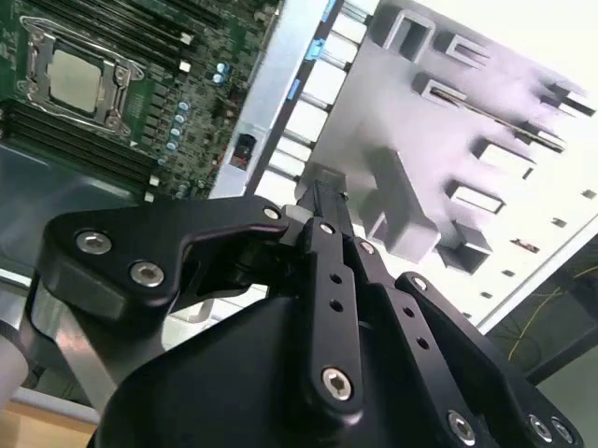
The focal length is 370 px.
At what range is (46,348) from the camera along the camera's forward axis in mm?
81

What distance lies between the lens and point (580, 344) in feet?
5.278

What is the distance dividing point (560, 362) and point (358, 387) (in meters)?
2.089

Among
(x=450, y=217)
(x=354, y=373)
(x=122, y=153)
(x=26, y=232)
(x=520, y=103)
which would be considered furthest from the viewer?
(x=450, y=217)

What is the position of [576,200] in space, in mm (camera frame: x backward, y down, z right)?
(-385, -22, 293)

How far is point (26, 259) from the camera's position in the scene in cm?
26.9

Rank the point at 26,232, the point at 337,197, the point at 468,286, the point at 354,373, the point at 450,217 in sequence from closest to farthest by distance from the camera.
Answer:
the point at 354,373, the point at 337,197, the point at 26,232, the point at 450,217, the point at 468,286

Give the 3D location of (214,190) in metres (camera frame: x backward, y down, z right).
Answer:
(-0.204, -0.017, -0.046)

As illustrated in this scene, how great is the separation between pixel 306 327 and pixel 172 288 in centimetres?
2.8

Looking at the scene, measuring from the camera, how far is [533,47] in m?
0.310

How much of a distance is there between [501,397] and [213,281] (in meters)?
0.081

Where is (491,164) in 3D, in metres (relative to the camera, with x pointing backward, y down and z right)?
(-0.350, -0.054, 0.185)

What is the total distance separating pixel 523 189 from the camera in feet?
1.213

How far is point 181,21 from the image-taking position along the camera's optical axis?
0.966 ft

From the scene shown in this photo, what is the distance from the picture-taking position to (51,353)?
0.265ft

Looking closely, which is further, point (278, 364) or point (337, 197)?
point (337, 197)

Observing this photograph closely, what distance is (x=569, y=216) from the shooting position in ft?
1.295

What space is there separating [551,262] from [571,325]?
58.70 inches

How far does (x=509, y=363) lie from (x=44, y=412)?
1.111 meters

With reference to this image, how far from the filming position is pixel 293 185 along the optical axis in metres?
0.389

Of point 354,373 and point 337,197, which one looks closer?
point 354,373

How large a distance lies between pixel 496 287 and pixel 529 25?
291 mm

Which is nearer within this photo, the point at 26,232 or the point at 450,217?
the point at 26,232
